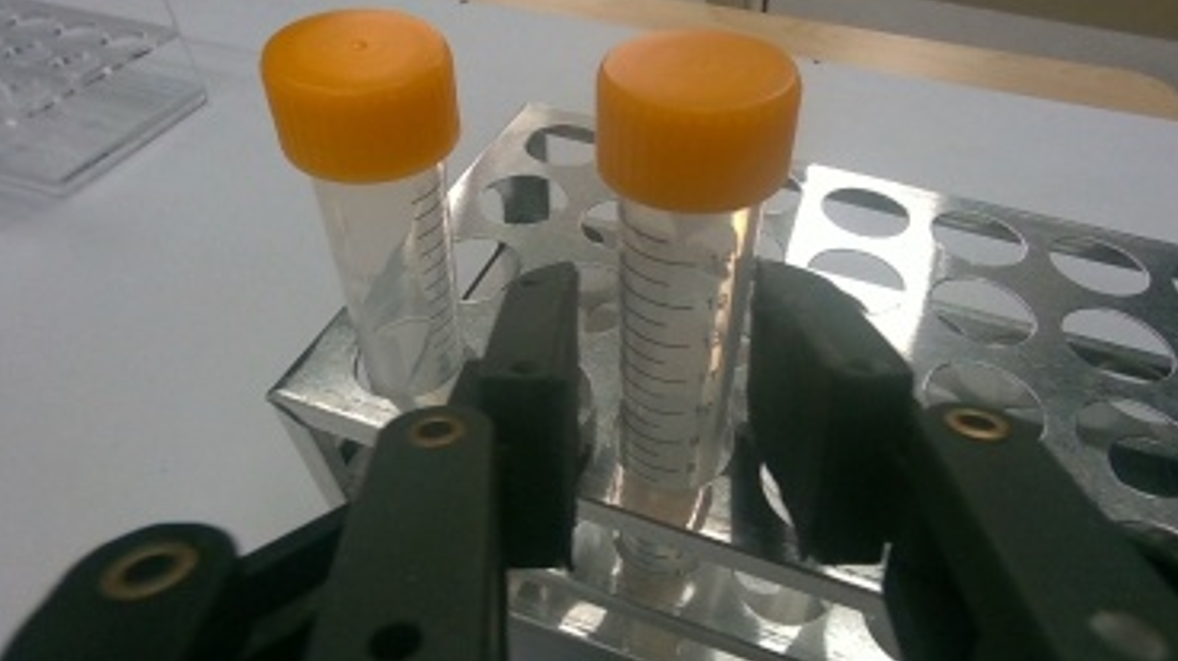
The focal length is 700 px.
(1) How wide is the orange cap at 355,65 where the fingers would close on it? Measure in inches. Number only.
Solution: 0.8
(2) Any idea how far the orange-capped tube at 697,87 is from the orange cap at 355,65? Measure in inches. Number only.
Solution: 1.5
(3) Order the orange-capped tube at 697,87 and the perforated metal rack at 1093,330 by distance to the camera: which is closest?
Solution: orange-capped tube
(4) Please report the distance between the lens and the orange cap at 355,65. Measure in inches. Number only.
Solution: 2.9
